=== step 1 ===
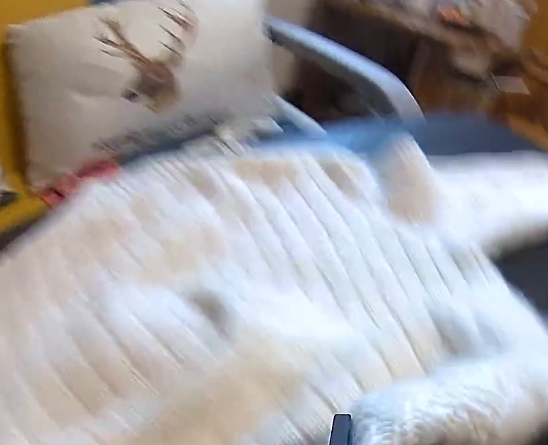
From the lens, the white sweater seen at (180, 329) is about 22.3 cm away.
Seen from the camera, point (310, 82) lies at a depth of 138.5 cm.
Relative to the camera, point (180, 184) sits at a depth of 34.9 cm.
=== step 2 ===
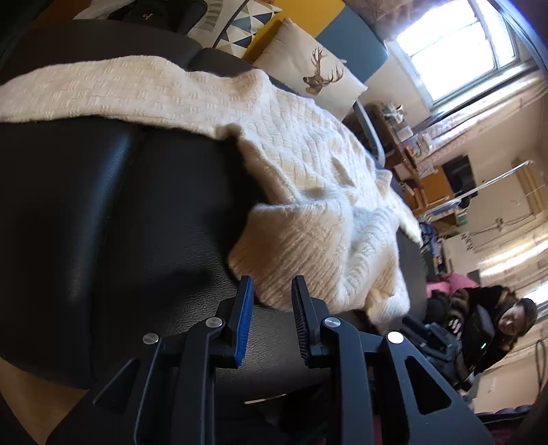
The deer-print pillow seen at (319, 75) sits 66.8 cm from the camera.
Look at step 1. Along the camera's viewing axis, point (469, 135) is 53.0 cm out.
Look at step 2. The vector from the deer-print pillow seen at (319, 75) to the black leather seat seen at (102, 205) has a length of 87.5 cm.
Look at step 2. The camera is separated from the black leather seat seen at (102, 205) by 13.3 cm.
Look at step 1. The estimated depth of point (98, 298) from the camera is 24.9 cm.
